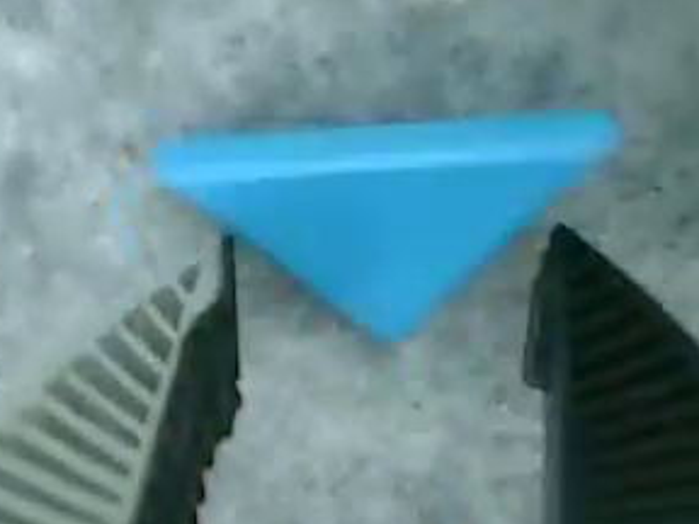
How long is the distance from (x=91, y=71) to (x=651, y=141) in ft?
0.20

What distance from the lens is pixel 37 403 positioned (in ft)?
0.33

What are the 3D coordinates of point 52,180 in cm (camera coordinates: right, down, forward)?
(-3.2, -0.9, 11.9)

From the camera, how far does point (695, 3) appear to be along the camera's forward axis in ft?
0.36

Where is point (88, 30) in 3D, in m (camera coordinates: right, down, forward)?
(-0.027, -0.023, 0.109)

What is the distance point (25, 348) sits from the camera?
0.13 meters

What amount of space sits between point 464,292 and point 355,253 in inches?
0.77

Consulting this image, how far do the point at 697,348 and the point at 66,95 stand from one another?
6.8 cm

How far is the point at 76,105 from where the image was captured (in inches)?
4.49

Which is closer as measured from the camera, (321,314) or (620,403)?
(620,403)

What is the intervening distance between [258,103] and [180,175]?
0.46 inches

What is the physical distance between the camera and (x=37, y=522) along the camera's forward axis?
0.288 feet

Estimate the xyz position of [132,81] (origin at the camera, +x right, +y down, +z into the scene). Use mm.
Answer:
(-23, -19, 113)

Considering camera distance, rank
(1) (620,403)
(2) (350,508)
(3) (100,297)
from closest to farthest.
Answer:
(1) (620,403) < (3) (100,297) < (2) (350,508)

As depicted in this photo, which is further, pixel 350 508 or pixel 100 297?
pixel 350 508

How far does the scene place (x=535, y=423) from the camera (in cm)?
14.2

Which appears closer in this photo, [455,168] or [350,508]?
[455,168]

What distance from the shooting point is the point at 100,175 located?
119 millimetres

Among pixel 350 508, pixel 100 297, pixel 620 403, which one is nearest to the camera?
pixel 620 403

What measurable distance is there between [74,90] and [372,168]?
3.3 centimetres

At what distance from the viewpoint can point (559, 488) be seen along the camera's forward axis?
0.301 ft

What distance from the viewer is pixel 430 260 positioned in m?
0.12
